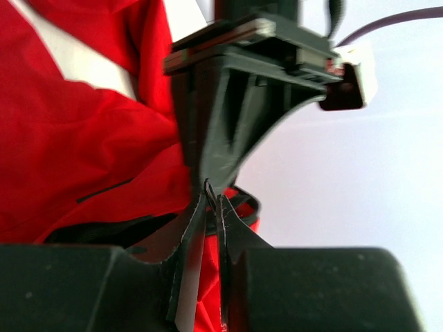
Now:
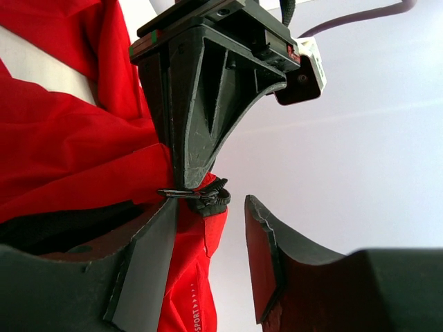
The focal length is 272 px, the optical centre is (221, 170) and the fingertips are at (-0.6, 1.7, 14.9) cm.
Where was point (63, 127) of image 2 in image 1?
[107, 123]
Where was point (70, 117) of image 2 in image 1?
[114, 113]
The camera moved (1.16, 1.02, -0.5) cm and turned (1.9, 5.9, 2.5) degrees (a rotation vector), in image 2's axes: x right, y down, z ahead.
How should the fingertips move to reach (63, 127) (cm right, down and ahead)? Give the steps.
In image 1: (107, 123)
Lens distortion: small
Corrected for the turn = (107, 123) rotated by (-1.9, -5.9, -2.5) degrees = (71, 136)
Disparity in y = 136 - 127 = 9 px, too small to triangulate
Estimated depth ≈ 27.7 cm
Right of the camera ≈ -16.3 cm
Down from the camera ≈ -4.4 cm
From the fingertips = (right, down, depth) - fingertips = (-16.3, -4.4, 27.7) - (-0.6, 1.7, 14.9) = (-15.7, -6.1, 12.8) cm
Between the fingers? no
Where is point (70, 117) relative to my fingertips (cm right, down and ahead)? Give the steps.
In image 1: (114, 113)
Lens distortion: small
Corrected for the turn = (114, 113) rotated by (-1.9, -5.9, -2.5) degrees = (79, 125)
Disparity in x = 79 - 70 = 9 px, too small to triangulate
Estimated depth ≈ 28.9 cm
Right of the camera ≈ -16.2 cm
Down from the camera ≈ -5.6 cm
From the fingertips = (right, down, depth) - fingertips = (-16.2, -5.6, 28.9) - (-0.6, 1.7, 14.9) = (-15.6, -7.3, 14.0) cm
Between the fingers? no
